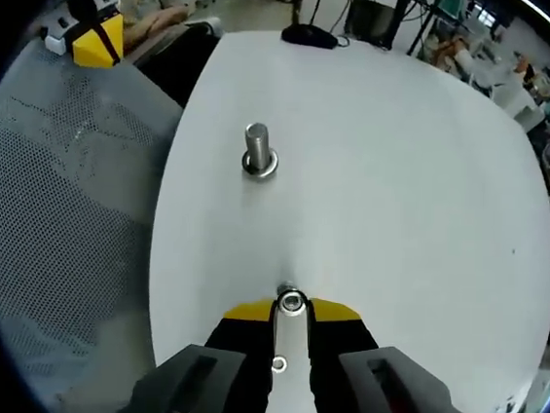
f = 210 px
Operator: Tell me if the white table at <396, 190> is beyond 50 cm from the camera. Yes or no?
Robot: No.
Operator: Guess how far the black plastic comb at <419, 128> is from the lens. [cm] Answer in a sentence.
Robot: I can't find the black plastic comb in this picture.
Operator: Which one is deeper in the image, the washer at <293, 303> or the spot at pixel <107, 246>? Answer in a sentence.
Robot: Ranking the spot at pixel <107, 246> and the washer at <293, 303> by depth, the farther comes out as the spot at pixel <107, 246>.
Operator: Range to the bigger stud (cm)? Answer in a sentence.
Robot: The range from the camera to the bigger stud is 17.9 cm.
